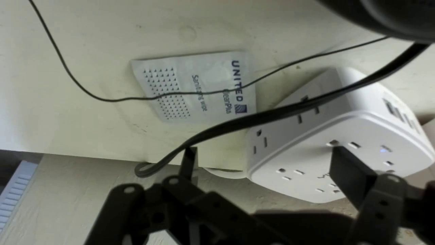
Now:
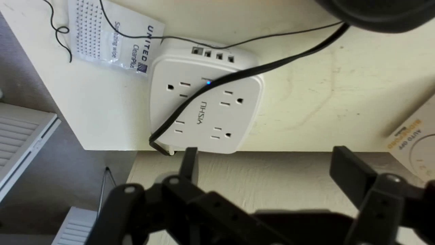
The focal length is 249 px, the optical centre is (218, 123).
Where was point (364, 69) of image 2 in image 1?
hidden
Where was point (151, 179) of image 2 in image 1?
[58, 187]
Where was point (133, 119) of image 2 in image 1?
[16, 120]
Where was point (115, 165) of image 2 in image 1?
hidden
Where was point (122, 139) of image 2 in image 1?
[10, 140]
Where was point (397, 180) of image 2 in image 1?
on the gripper
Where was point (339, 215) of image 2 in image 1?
on the gripper
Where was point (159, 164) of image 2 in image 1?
[71, 167]
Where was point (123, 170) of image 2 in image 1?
hidden
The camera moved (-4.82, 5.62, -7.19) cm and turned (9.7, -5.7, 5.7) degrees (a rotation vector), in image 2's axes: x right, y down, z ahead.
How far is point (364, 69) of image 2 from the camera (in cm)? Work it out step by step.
In image 1: hidden, so can't triangulate
Estimated depth ≈ 24.3 cm
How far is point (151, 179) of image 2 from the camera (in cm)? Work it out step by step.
In image 1: (58, 187)
Lens distortion: small
Corrected for the turn = (58, 187) rotated by (-9.7, 5.7, -5.7) degrees = (91, 244)
Shift in y = 244 - 179 = 65 px
Pixels from centre = 244 - 123 = 121 px
Depth = (focal length · move down - pixels from centre · move ahead) / shift = (249 · 5.62 - 121 · (-7.19)) / 65 = (1399.38 - (-869.99)) / 65 = 2269.37 / 65 = 34.9 cm
